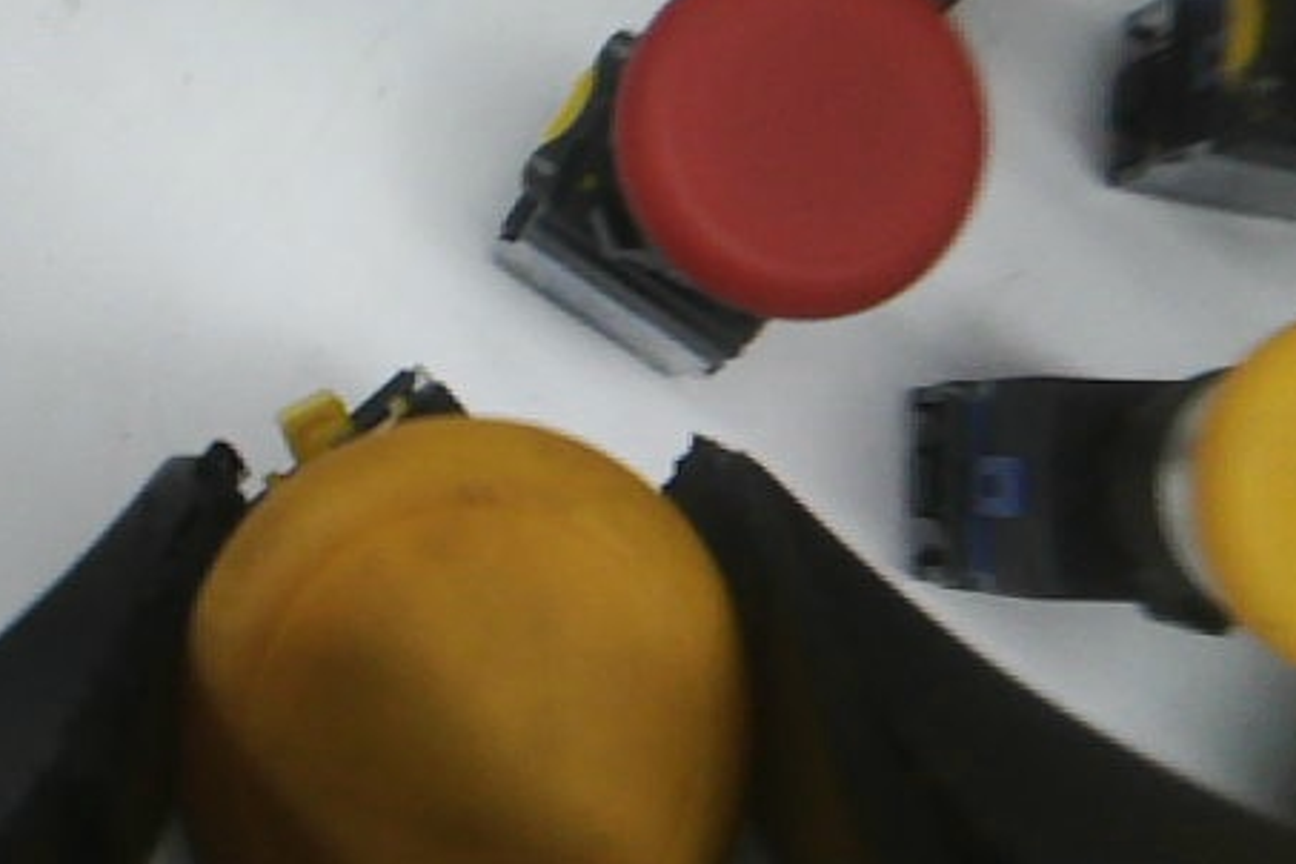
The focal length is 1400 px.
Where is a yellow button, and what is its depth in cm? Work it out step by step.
Location: (462, 705)
Edge pixels: (193, 696), (745, 696)
Size in the image = 745 - 193 = 552 px
Physical size ≈ 3.8 cm
Distance from the camera = focal length · physical size / size in the image = 1400 · 3.8 / 552 = 9.6 cm
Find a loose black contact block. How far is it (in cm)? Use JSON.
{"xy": [1234, 78], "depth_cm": 19.2}
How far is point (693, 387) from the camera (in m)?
0.213
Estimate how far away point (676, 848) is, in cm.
9.1
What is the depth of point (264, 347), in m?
0.207
